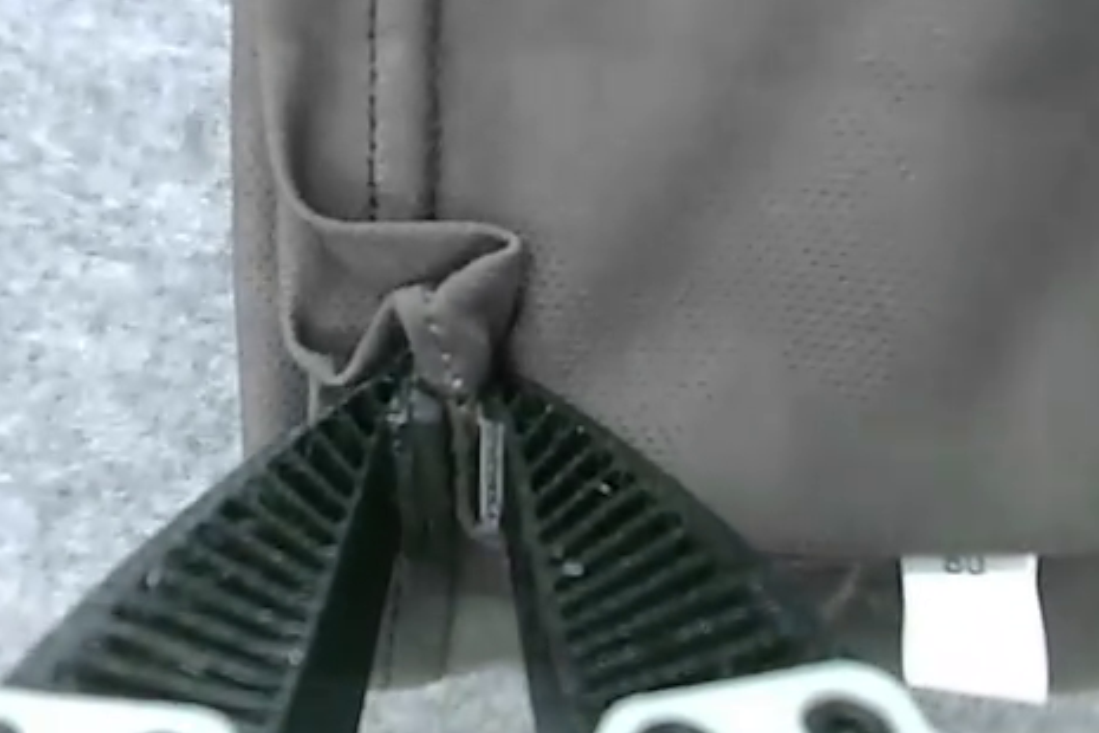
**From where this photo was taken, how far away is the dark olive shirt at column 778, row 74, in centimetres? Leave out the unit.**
11.3

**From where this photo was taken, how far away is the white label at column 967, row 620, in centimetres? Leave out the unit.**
12.6

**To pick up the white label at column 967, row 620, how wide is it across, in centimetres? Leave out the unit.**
1.6

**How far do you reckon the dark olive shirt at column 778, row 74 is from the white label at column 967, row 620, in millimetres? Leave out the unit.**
68

